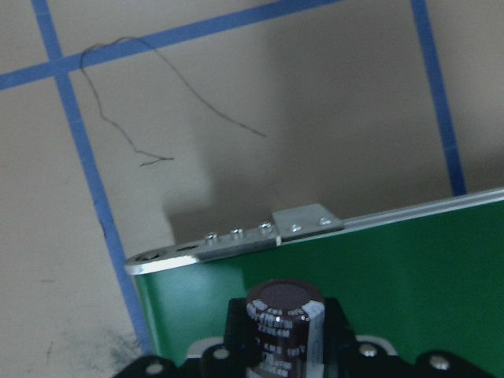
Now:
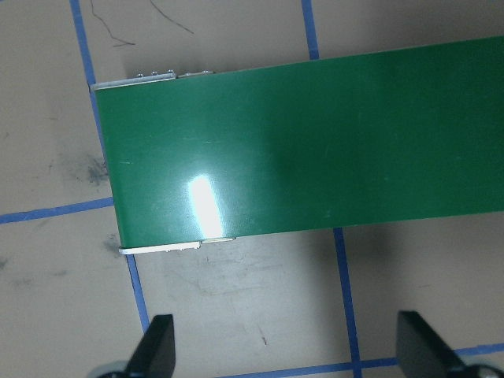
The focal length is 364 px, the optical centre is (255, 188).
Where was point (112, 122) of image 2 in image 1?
[168, 323]
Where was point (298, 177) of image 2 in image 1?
out of view
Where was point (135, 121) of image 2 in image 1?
[209, 317]
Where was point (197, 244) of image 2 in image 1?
out of view
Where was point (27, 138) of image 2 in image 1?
[7, 313]
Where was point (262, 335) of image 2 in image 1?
out of view
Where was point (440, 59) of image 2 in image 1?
out of view
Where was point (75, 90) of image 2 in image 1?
[81, 236]
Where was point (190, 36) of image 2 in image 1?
[260, 142]
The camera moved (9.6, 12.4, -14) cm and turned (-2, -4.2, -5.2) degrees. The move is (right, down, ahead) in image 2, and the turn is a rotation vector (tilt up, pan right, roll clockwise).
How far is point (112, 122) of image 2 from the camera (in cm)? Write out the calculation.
Same point in image 1: (168, 323)
Lens distortion: small
Corrected for the turn = (168, 323) rotated by (2, 4.2, 5.2) degrees = (186, 300)
Shift in y = 300 - 122 = 178 px
Pixels from centre = 300 - 188 = 112 px
Depth = (focal length * move down - pixels from centre * move ahead) / shift = (364 * 12.4 - 112 * (-14)) / 178 = (4513.6 - (-1568)) / 178 = 6081.6 / 178 = 34.2 cm
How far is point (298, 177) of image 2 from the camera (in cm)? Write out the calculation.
Same point in image 1: out of view, so can't triangulate
Depth by eye ~ 34.1 cm
